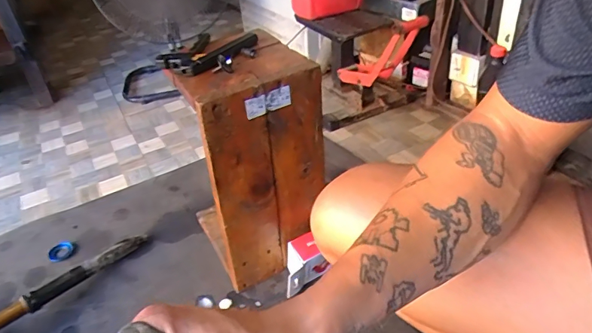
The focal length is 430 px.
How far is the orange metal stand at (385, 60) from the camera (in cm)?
114.3
